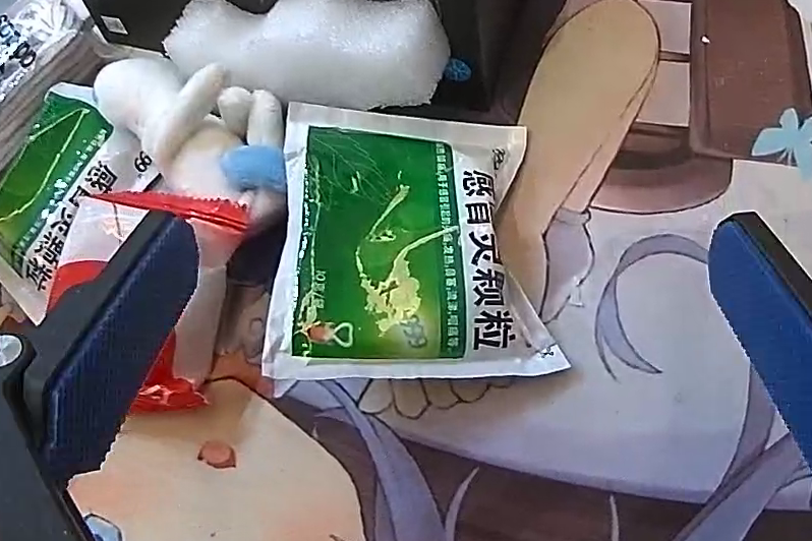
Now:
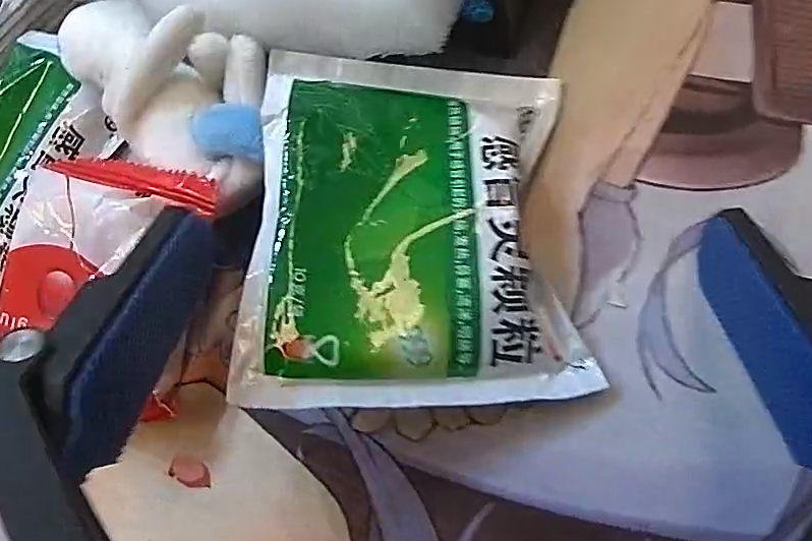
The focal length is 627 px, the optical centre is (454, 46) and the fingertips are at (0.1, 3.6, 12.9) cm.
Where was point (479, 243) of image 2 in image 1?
[463, 252]
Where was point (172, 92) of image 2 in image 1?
[203, 136]
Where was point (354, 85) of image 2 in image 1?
[359, 131]
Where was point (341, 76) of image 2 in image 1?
[347, 124]
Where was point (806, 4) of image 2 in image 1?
[738, 60]
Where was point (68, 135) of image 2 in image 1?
[102, 174]
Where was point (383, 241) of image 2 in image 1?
[386, 250]
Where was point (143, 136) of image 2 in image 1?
[180, 172]
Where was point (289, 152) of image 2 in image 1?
[309, 181]
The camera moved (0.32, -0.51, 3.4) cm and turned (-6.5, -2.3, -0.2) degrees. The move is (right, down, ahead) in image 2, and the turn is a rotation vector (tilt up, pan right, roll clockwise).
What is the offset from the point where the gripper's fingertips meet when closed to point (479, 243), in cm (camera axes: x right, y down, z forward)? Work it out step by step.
Same point in image 1: (463, 252)
Lens distortion: small
With the camera's turn undone = (463, 252) rotated by (6.5, 2.3, 0.2) degrees = (487, 176)
Parallax in y = 176 - 243 = -67 px
Pixels from centre = 176 - 46 = 130 px
Depth = (focal length * move down - pixels from centre * move ahead) / parallax = (627 * (-0.51) - 130 * 3.4) / (-67) = (-319.77 - 442) / (-67) = -761.77 / (-67) = 11.4 cm
Right of the camera = (x - centre x) * depth / focal length = (479 - 454) * 11.4 / 627 = 0.5 cm
Down from the camera = (y - centre y) * depth / focal length = (243 - 46) * 11.4 / 627 = 3.6 cm
From the fingertips = (right, down, depth) - fingertips = (0.5, 3.6, 11.4) - (0.1, 3.6, 12.9) = (0.4, 0.0, -1.5) cm
Would closing now pinch that exact spot? yes
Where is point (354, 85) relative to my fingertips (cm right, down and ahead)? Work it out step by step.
Same point in image 1: (359, 131)
Lens distortion: small
With the camera's turn undone = (359, 131) rotated by (6.5, 2.3, 0.2) degrees = (385, 59)
Parallax in x = 385 - 354 = 31 px
Pixels from centre = 385 - 454 = -69 px
Depth = (focal length * move right - pixels from centre * move ahead) / parallax = (627 * 0.32 - (-69) * 3.4) / 31 = (200.64 - (-234.6)) / 31 = 435.24 / 31 = 14.0 cm
Right of the camera = (x - centre x) * depth / focal length = (354 - 454) * 14.0 / 627 = -2.2 cm
Down from the camera = (y - centre y) * depth / focal length = (85 - 46) * 14.0 / 627 = 0.9 cm
From the fingertips = (right, down, depth) - fingertips = (-2.2, 0.9, 14.0) - (0.1, 3.6, 12.9) = (-2.3, -2.7, 1.1) cm
Would closing now pinch that exact spot? no
